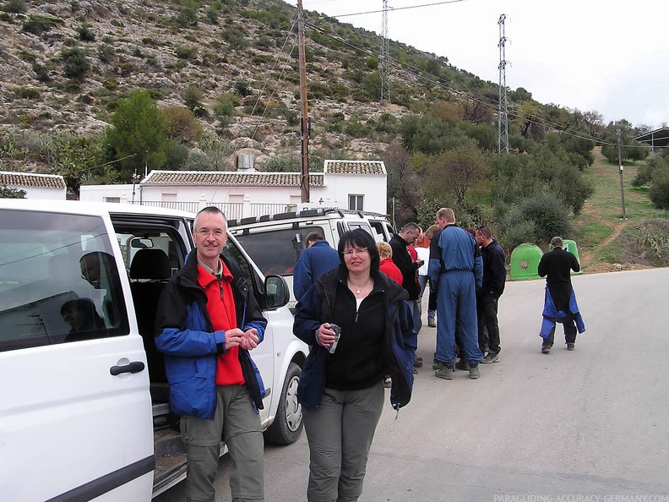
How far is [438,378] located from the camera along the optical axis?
7367 mm

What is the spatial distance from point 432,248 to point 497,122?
64018mm

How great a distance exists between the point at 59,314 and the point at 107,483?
32.5 inches

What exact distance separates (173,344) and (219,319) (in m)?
0.30

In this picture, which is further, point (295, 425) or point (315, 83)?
point (315, 83)

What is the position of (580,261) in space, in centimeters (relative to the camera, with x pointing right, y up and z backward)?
(1241, -53, -2730)

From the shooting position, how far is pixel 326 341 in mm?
3020

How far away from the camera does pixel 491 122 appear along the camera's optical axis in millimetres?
65938

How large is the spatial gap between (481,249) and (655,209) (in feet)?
132

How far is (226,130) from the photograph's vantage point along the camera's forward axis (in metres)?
54.4

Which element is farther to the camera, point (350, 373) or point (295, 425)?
point (295, 425)

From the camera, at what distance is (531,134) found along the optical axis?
228 ft

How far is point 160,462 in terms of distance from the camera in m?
3.22

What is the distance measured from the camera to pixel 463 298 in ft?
23.4

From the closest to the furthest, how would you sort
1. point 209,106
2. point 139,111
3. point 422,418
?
point 422,418 → point 139,111 → point 209,106

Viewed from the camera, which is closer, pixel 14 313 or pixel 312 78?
pixel 14 313

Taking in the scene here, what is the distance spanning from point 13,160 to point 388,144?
31.7 m

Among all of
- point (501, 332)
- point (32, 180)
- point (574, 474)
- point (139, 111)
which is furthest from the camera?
point (139, 111)

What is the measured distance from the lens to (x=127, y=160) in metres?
39.7

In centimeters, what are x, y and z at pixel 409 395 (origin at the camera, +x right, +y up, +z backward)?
(46, -88, -331)

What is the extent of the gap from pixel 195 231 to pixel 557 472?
136 inches

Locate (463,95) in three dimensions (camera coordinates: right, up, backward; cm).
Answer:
(1762, 2132, -7406)

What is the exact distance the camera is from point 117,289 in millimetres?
2895
